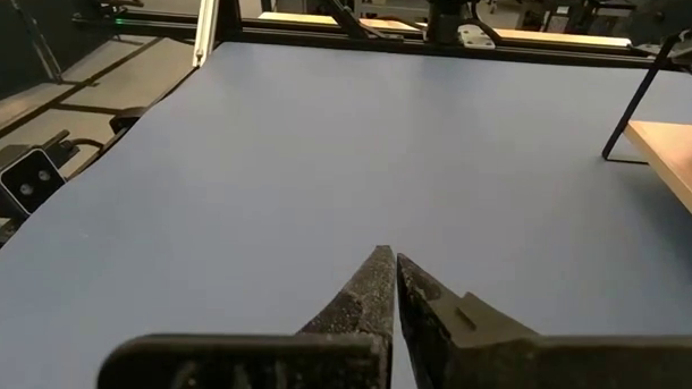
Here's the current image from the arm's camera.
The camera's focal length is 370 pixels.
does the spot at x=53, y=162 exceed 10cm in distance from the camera yes
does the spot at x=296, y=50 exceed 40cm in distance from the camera yes
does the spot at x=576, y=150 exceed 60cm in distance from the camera no
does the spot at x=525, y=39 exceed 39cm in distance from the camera yes
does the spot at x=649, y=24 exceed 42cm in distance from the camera no
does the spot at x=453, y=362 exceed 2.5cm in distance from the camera yes
